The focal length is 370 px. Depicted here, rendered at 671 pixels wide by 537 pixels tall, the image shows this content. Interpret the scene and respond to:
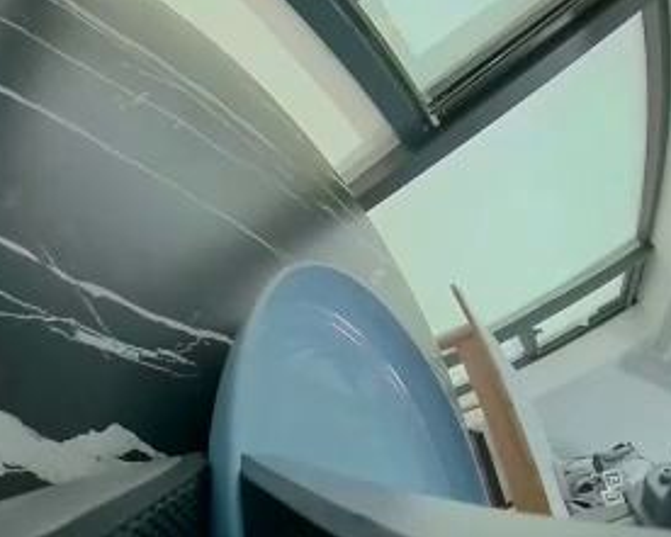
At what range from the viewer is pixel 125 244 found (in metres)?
0.13

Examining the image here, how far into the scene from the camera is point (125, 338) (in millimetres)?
107

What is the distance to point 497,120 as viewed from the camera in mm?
1067

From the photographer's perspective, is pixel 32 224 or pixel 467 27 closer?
pixel 32 224

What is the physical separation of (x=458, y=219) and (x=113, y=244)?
1.37m

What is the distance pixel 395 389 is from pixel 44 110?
24.9 centimetres

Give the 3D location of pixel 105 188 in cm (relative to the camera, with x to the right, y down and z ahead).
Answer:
(-9.6, -3.6, 13.4)

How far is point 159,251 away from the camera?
0.14 metres

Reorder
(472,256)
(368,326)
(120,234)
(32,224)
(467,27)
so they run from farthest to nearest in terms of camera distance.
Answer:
(472,256)
(467,27)
(368,326)
(120,234)
(32,224)

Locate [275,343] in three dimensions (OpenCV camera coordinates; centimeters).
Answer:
(-2.5, 3.3, 15.5)

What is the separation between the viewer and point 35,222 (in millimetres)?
95

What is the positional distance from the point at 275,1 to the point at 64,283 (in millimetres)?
784

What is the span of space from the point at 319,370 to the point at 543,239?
5.895 feet

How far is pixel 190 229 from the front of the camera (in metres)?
0.17

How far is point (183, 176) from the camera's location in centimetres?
19.6

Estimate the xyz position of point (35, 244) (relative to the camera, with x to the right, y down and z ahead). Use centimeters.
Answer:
(-9.5, -0.9, 9.1)

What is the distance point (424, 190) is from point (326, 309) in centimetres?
107.9

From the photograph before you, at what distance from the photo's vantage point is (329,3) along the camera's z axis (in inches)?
26.06

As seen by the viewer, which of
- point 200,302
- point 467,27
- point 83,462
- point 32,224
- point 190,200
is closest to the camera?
point 83,462

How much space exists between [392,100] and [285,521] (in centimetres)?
94.9

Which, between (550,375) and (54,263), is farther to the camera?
(550,375)

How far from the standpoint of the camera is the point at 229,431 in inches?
3.94
